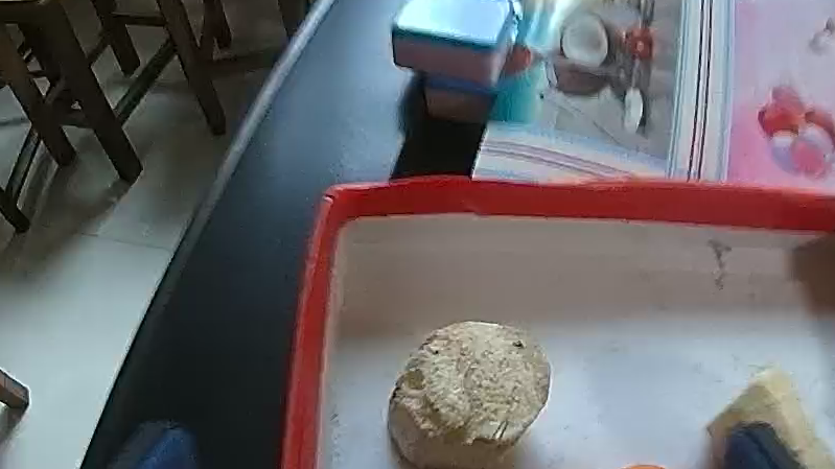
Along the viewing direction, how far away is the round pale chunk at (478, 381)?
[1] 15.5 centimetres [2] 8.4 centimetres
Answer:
[1] 15.5 centimetres
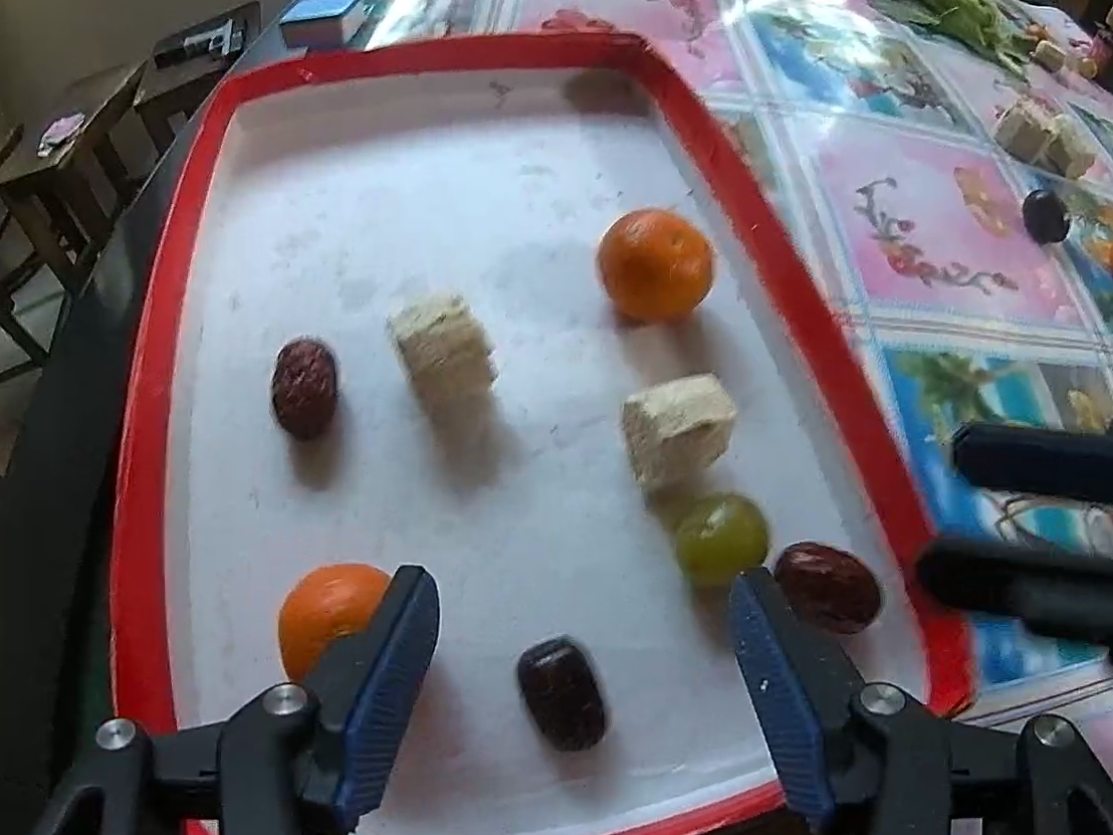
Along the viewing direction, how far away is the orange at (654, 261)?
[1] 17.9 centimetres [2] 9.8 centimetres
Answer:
[1] 17.9 centimetres
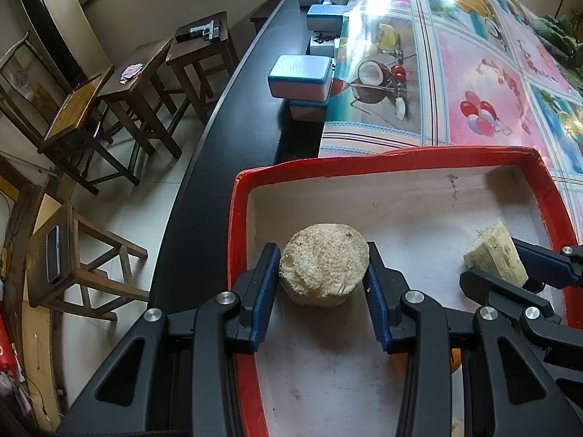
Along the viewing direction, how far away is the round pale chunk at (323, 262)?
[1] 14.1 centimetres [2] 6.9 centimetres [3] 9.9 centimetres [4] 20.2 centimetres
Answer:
[3] 9.9 centimetres
